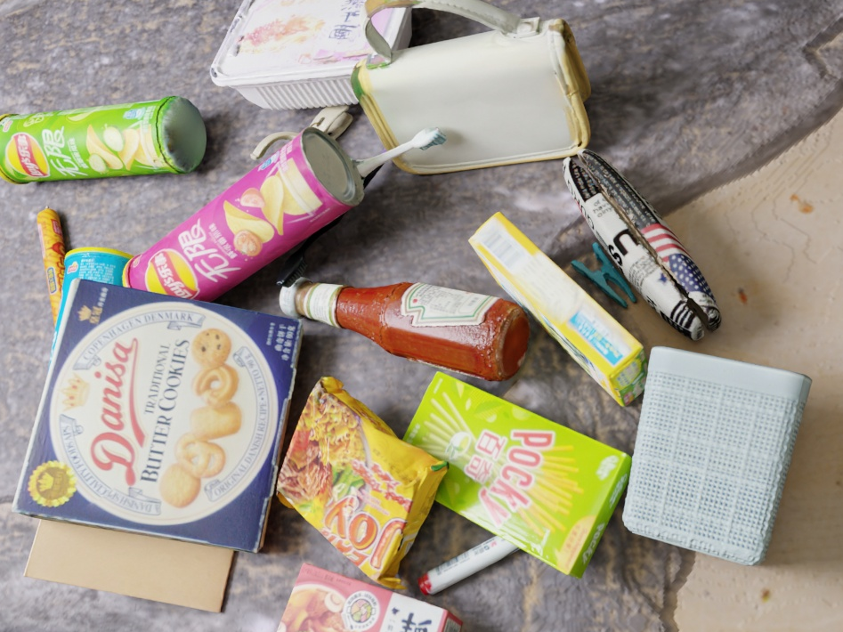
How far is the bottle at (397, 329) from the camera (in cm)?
62.5
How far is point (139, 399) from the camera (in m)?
0.60
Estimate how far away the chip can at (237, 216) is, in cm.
65.9
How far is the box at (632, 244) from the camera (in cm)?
57.4
